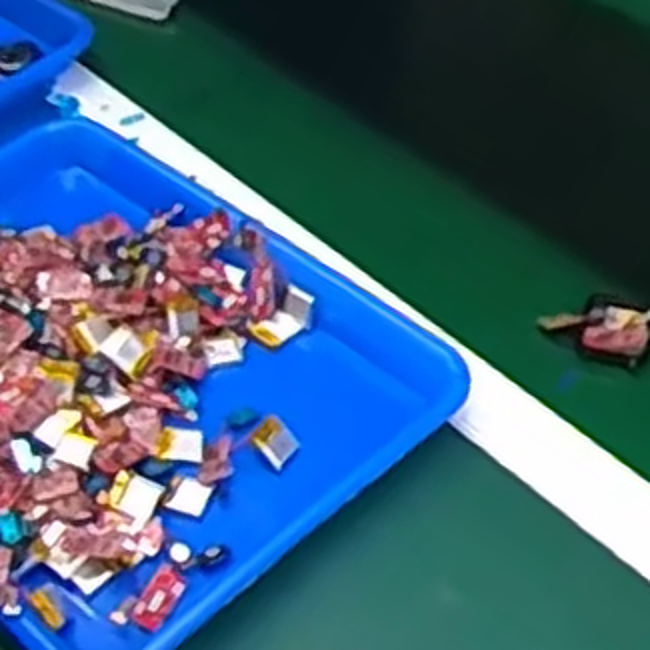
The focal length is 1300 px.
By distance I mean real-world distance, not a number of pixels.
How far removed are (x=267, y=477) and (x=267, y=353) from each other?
0.084 metres

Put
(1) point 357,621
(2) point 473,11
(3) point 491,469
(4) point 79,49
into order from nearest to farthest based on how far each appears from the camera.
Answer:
(1) point 357,621 < (3) point 491,469 < (4) point 79,49 < (2) point 473,11

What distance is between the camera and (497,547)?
1.913 ft

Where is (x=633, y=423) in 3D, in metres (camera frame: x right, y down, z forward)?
(0.147, 0.047, 0.633)

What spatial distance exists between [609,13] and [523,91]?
8.4 centimetres

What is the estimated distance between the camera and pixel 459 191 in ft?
3.440

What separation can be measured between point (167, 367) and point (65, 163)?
0.594 ft

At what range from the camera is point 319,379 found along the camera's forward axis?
662 millimetres

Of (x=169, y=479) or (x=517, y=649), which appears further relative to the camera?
(x=169, y=479)

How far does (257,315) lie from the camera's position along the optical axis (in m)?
0.679

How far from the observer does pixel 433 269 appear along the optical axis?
1.068 meters

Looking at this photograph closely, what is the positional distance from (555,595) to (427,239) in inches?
20.88

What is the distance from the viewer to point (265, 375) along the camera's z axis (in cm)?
66.0

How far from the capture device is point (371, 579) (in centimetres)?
56.4

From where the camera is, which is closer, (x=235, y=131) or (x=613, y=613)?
(x=613, y=613)

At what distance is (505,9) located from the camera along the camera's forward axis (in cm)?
97.5

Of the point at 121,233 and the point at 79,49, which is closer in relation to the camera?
the point at 121,233

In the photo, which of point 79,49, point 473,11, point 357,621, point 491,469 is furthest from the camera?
point 473,11

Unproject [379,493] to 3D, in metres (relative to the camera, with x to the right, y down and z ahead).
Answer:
(0.025, 0.076, 0.592)

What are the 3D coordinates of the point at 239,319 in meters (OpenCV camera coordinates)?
(-0.045, -0.003, 0.677)

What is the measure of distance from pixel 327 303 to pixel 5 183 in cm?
21.2

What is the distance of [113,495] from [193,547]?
1.71 inches

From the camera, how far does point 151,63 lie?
91.2cm
